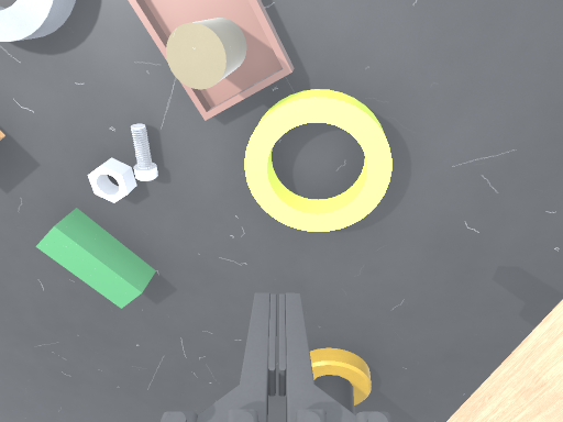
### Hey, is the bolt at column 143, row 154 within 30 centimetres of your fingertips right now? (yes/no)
Yes

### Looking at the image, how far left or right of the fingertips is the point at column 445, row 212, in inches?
5.6 inches to the right

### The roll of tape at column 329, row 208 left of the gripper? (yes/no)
No

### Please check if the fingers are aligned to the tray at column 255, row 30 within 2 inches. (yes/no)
No

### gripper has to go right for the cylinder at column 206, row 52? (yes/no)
No

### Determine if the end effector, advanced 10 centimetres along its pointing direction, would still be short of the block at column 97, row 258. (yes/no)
Yes

